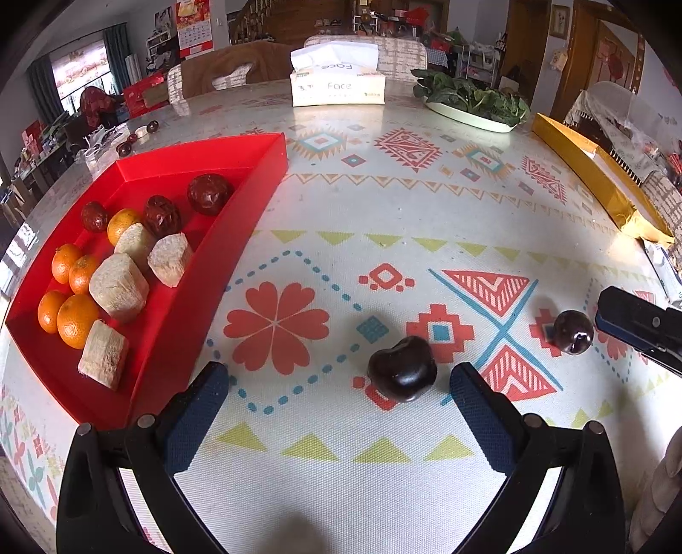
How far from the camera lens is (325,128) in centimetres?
26.9

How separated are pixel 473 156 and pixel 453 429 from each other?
0.27 m

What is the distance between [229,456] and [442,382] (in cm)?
10.4

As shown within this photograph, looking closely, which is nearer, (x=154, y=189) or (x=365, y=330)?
(x=365, y=330)

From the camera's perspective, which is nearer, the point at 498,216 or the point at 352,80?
the point at 498,216

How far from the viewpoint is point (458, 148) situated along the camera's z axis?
9.86 inches

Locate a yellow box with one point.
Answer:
[593,175]

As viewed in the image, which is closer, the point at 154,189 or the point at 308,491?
the point at 308,491

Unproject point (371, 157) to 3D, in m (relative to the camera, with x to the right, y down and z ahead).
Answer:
(0.029, -0.121, 0.224)

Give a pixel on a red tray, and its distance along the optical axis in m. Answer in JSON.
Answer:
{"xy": [200, 273], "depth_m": 0.114}

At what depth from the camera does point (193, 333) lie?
11.3 centimetres

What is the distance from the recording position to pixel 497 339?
0.401 ft

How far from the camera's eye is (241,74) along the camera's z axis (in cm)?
60.5

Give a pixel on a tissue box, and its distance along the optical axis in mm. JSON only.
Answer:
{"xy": [339, 83], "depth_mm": 293}

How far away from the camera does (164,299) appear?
13.4 centimetres

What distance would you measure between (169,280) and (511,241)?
0.23 meters

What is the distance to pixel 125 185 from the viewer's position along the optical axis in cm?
22.3

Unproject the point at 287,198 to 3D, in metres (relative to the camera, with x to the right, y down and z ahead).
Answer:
(-0.040, -0.066, 0.187)

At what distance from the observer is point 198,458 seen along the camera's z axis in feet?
0.29

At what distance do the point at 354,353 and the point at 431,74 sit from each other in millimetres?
476
